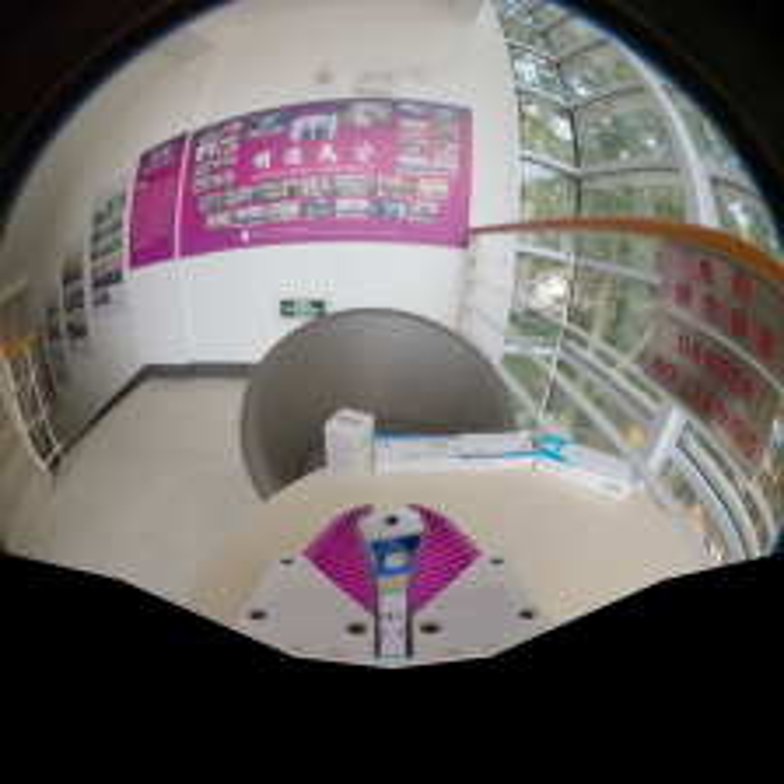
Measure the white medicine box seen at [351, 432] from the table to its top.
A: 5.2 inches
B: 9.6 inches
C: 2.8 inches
C: 2.8 inches
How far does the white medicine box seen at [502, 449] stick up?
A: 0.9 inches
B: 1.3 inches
A: 0.9 inches
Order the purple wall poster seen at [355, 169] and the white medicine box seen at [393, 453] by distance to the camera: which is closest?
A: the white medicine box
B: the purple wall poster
A: the white medicine box
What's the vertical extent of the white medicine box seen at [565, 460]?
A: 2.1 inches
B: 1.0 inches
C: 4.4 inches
B: 1.0 inches
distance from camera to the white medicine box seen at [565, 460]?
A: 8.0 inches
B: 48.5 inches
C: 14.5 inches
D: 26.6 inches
C: 14.5 inches
